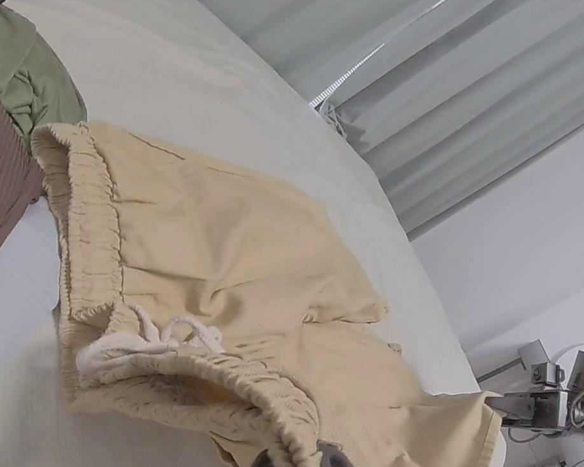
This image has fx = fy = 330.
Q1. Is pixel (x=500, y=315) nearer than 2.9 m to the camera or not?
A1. yes

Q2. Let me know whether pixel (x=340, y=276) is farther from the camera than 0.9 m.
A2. no

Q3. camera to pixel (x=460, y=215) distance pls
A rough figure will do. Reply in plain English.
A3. Pixel (x=460, y=215) has a depth from the camera of 2.2 m.

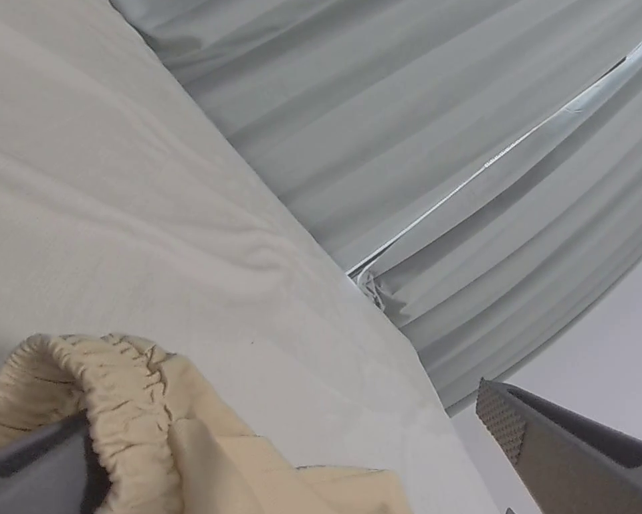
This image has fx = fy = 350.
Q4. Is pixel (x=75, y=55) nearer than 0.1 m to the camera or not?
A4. no

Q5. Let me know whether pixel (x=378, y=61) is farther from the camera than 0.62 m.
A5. yes

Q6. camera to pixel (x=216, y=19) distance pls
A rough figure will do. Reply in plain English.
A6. Pixel (x=216, y=19) has a depth from the camera of 0.7 m.

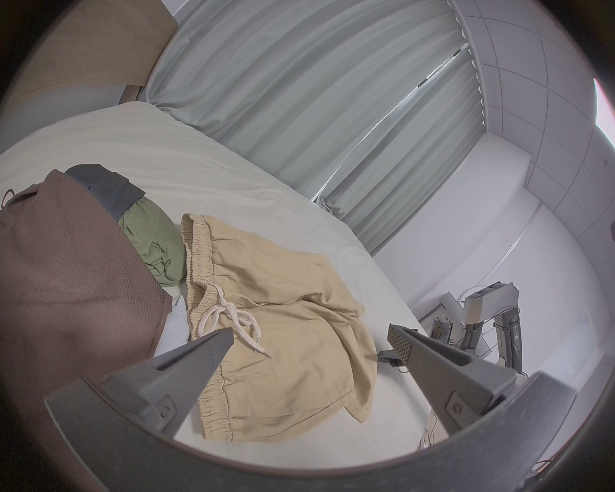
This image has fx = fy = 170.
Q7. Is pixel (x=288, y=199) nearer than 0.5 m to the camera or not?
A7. no

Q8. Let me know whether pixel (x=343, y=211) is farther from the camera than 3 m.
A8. no

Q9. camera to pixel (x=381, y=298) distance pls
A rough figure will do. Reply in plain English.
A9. Pixel (x=381, y=298) has a depth from the camera of 0.7 m.

